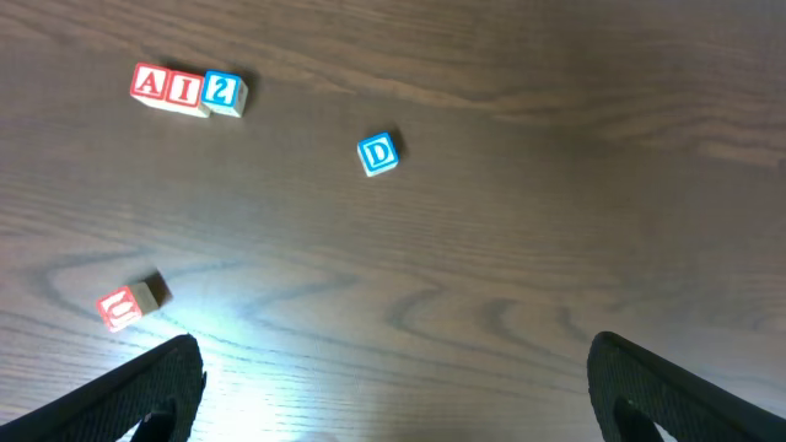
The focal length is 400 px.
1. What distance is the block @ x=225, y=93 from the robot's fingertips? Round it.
About 33 centimeters.
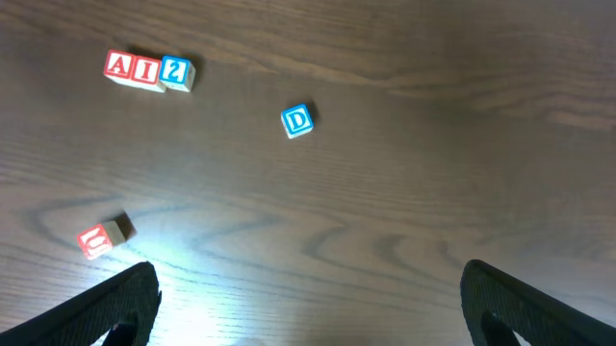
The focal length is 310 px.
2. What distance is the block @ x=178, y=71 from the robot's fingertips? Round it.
About 33 centimeters.
